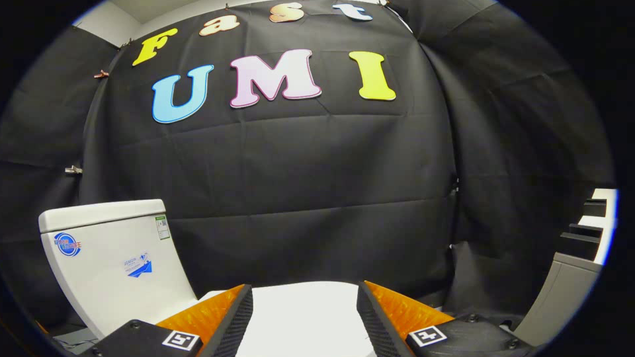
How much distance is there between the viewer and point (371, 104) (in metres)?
0.760

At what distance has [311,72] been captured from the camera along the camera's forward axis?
745 mm

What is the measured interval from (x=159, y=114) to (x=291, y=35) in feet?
2.307

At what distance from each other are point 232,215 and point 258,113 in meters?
0.431

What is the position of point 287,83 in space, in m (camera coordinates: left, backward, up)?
(0.108, -0.733, 0.418)

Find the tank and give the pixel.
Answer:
(117, 264)

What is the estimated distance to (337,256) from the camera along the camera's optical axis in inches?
29.00

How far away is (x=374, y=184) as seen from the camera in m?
0.758

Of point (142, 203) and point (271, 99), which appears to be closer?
point (142, 203)

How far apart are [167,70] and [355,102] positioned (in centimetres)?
88.7

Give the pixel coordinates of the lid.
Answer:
(302,343)

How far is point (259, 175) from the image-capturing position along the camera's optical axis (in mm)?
716

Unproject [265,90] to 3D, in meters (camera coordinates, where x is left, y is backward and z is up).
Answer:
(0.188, -0.722, 0.385)

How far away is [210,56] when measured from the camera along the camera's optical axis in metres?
0.711

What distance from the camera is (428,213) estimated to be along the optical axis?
777 millimetres

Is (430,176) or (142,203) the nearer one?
(142,203)

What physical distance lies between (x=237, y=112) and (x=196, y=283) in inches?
31.73

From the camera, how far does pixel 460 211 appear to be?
77.3 centimetres
